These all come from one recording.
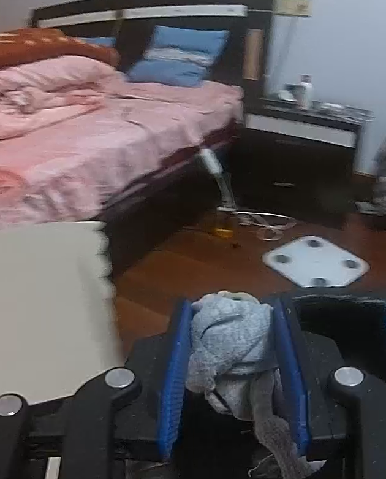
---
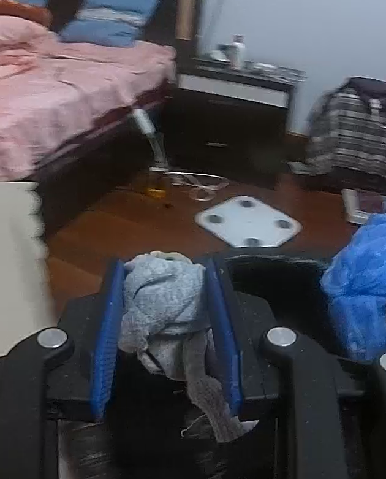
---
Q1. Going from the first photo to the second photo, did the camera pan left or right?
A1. right

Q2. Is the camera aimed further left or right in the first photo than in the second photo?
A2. left

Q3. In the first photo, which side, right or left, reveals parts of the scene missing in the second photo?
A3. left

